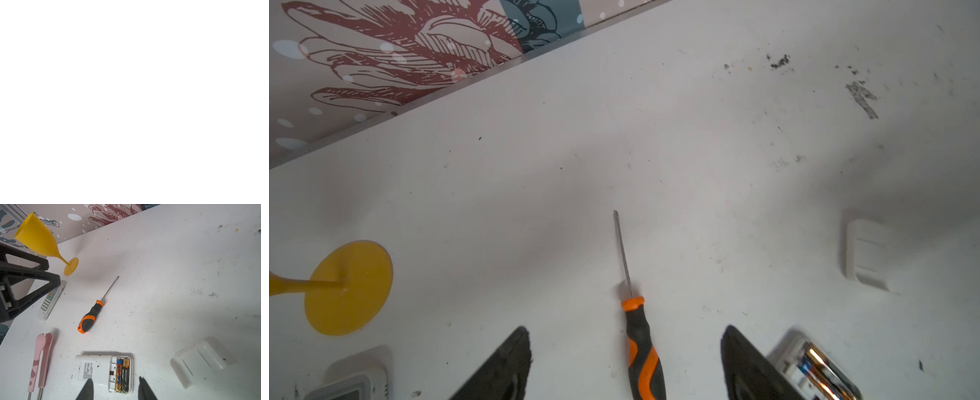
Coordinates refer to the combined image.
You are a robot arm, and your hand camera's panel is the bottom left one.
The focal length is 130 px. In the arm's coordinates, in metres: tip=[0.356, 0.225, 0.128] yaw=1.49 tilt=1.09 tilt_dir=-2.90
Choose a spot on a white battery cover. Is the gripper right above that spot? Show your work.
White battery cover: pixel (197, 362)
Where the gripper would land: (156, 387)
Error right in the picture ≈ 0.059 m
Error up in the picture ≈ 0.025 m
Picture right, in the arm's axes = (cos(yaw), sin(yaw)) = (cos(1.49), sin(1.49)) = (0.081, 0.997)
Picture up, in the arm's axes = (-sin(yaw), cos(yaw)) = (-0.997, 0.081)
Move = error right * picture right + error up * picture up = 0.059 * (0.081, 0.997) + 0.025 * (-0.997, 0.081) = (-0.020, 0.061) m
Goal = tip + move = (0.356, 0.225) + (-0.020, 0.061) = (0.336, 0.286) m
Distance to move = sqrt((-0.020)^2 + 0.061^2) = 0.064 m
Lined up (within 0.02 m)? 0.064 >= 0.02, so no
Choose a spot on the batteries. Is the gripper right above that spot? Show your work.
Batteries: pixel (124, 375)
Where the gripper would land: (156, 387)
Error right in the picture ≈ -0.045 m
Error up in the picture ≈ 0.015 m
Picture right, in the arm's axes = (cos(yaw), sin(yaw)) = (cos(1.49), sin(1.49)) = (0.081, 0.997)
Picture up, in the arm's axes = (-sin(yaw), cos(yaw)) = (-0.997, 0.081)
Move = error right * picture right + error up * picture up = -0.045 * (0.081, 0.997) + 0.015 * (-0.997, 0.081) = (-0.019, -0.044) m
Goal = tip + move = (0.356, 0.225) + (-0.019, -0.044) = (0.337, 0.181) m
Distance to move = sqrt((-0.019)^2 + (-0.044)^2) = 0.048 m
Lined up (within 0.02 m)? 0.048 >= 0.02, so no
